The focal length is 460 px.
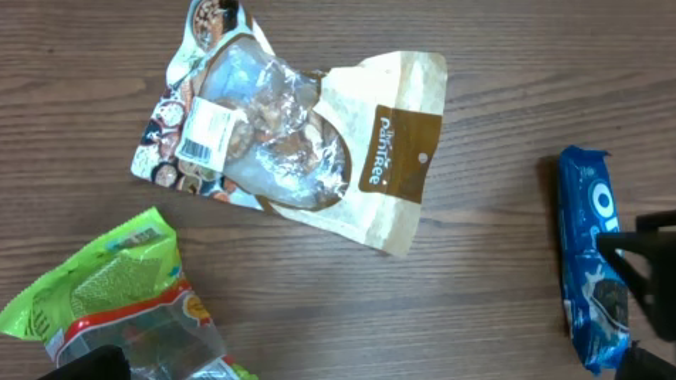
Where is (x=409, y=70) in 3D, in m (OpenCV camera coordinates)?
(0.059, -0.098, 0.378)

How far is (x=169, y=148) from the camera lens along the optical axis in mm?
357

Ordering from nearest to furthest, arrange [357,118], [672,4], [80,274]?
[80,274]
[357,118]
[672,4]

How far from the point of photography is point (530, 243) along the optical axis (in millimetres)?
398

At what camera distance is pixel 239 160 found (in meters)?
0.357

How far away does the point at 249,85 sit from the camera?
34.9 centimetres

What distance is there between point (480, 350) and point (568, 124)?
0.721ft

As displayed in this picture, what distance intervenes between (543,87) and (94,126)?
382 mm

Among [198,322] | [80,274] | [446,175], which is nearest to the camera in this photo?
[80,274]

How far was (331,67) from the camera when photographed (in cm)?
39.6

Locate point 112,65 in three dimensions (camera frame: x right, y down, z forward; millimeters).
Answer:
(-178, -98, 381)

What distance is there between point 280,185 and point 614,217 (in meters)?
0.274

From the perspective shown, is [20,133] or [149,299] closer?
[149,299]

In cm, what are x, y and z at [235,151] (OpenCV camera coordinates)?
(-7.7, -2.9, 35.6)

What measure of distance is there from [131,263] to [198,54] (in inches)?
6.18

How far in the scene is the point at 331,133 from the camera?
14.14 inches

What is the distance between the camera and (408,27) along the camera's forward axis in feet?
1.333

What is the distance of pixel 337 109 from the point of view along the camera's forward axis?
0.359 meters

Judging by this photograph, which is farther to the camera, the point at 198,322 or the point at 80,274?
the point at 198,322

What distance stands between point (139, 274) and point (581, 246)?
0.344m

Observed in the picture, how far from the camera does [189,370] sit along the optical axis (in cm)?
30.1

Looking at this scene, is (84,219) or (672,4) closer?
(84,219)

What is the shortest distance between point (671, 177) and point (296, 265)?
35.9 centimetres
